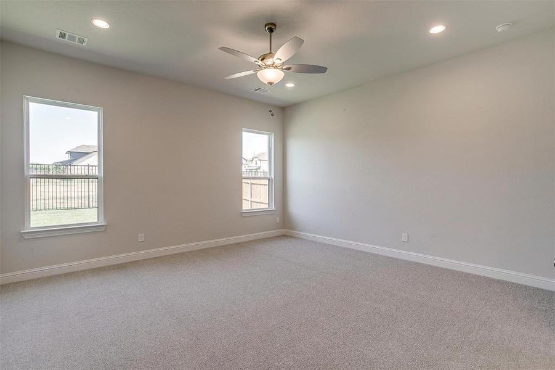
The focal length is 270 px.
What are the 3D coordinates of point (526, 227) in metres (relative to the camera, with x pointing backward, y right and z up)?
(-3.19, 2.91, -0.50)

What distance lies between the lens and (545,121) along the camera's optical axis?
3064mm

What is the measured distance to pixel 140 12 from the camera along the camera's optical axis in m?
2.69

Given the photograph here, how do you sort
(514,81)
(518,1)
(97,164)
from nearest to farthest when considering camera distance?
(518,1), (514,81), (97,164)

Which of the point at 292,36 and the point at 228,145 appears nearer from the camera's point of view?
the point at 292,36

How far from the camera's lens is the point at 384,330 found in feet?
7.33

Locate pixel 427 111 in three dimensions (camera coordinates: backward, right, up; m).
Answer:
(-4.00, 2.20, 1.08)

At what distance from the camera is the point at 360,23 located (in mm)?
2891

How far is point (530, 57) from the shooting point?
3.14m

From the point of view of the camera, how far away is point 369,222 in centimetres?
471

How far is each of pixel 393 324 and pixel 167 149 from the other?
13.2 feet

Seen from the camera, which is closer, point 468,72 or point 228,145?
point 468,72

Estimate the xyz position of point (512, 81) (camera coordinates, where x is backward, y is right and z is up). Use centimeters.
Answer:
(-327, 281, 124)

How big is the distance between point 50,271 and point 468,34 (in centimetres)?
586

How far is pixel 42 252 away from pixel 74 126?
172cm

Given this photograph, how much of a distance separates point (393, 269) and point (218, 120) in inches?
153

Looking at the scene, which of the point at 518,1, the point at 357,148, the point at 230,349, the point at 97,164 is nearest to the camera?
the point at 230,349

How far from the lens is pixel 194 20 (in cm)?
284

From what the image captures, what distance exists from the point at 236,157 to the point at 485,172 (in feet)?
13.2

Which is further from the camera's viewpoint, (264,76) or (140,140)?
(140,140)

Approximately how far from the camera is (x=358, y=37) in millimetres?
3166

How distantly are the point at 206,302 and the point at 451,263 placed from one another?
10.7 feet

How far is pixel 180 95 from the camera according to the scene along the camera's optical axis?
4.71 meters
